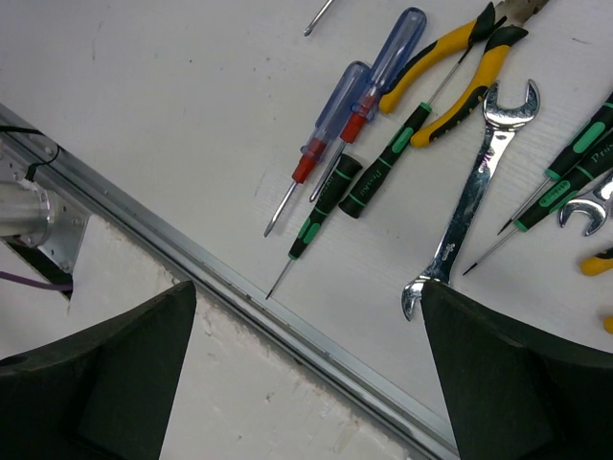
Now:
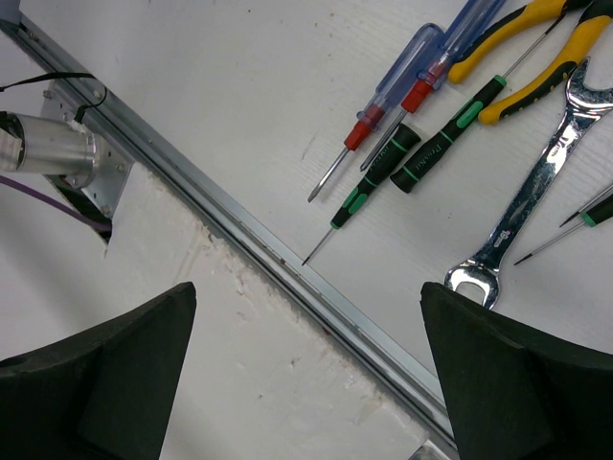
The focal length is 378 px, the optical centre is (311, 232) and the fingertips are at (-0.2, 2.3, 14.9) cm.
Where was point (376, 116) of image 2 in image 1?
[318, 149]
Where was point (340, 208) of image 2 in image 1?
[296, 239]
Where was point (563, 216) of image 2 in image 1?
[499, 224]
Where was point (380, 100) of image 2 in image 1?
[320, 134]
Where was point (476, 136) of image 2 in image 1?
[411, 159]
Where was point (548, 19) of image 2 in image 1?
[458, 50]
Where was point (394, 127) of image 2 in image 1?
[336, 158]
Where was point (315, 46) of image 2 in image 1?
[256, 89]
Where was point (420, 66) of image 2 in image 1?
[352, 100]
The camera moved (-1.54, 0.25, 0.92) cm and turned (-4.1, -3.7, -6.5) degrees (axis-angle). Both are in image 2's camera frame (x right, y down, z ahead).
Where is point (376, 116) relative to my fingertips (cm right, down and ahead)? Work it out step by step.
Same point in image 1: (318, 149)
Lens distortion: small
Without the rotation = (318, 149) rotated by (4.1, 3.7, 6.5) degrees = (354, 123)
Disparity in x = 354 − 376 = -22 px
Pixels from centre = 354 − 311 = 43 px
Depth = (focal length × move right − pixels from centre × move ahead) ÷ disparity = (378 × (-1.54) − 43 × 0.92) ÷ (-22) = (-582.12 − 39.56) ÷ (-22) = -621.68 ÷ (-22) = 28.3 cm
Right of the camera = (x − centre x) × depth ÷ focal length = (376 − 311) × 28.3 ÷ 378 = 4.9 cm
Down from the camera = (y − centre y) × depth ÷ focal length = (116 − 232) × 28.3 ÷ 378 = -8.7 cm
From the fingertips = (right, down, depth) − fingertips = (4.9, -8.7, 28.3) − (-0.2, 2.3, 14.9) = (5.1, -11.0, 13.4) cm
Would the fingertips close on that exact spot? no
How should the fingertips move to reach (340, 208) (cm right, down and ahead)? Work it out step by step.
Same point in image 1: (296, 239)
Lens distortion: small
Without the rotation = (296, 239) rotated by (4.1, 3.7, 6.5) degrees = (321, 212)
Disparity in x = 321 − 340 = -19 px
Pixels from centre = 321 − 311 = 10 px
Depth = (focal length × move right − pixels from centre × move ahead) ÷ disparity = (378 × (-1.54) − 10 × 0.92) ÷ (-19) = (-582.12 − 9.2) ÷ (-19) = -591.32 ÷ (-19) = 31.1 cm
Right of the camera = (x − centre x) × depth ÷ focal length = (340 − 311) × 31.1 ÷ 378 = 2.4 cm
Down from the camera = (y − centre y) × depth ÷ focal length = (208 − 232) × 31.1 ÷ 378 = -2.0 cm
From the fingertips = (right, down, depth) − fingertips = (2.4, -2.0, 31.1) − (-0.2, 2.3, 14.9) = (2.6, -4.3, 16.2) cm
Would the fingertips close on that exact spot? no
